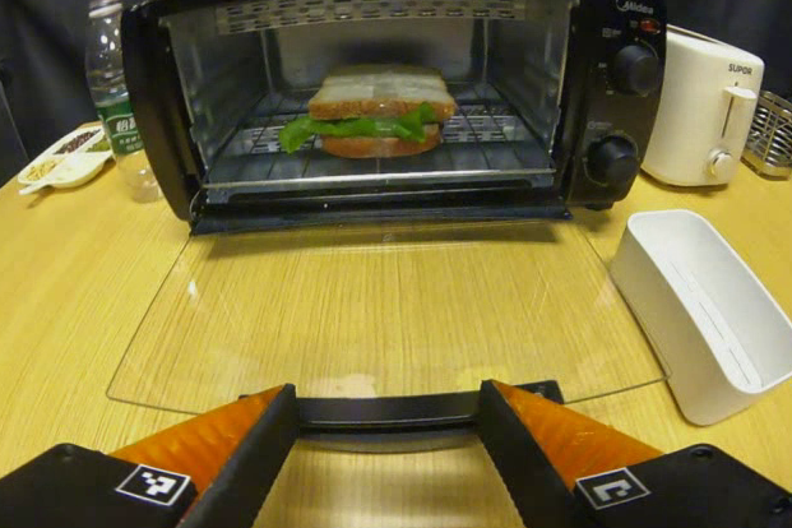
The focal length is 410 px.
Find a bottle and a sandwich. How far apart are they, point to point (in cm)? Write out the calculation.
Bottle: pixel (103, 52), depth ≈ 23.8 cm
Sandwich: pixel (381, 106), depth ≈ 25.9 cm
Offset in the image plane ≈ 23.6 cm
Depth offset = 25.9 - 23.8 = 2.1 cm
Distance = √(offset in the image plane² + depth offset²) = √(23.6² + 2.1²) = 23.7 cm
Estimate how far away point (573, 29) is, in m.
0.19
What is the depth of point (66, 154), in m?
0.38
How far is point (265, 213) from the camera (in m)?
0.26
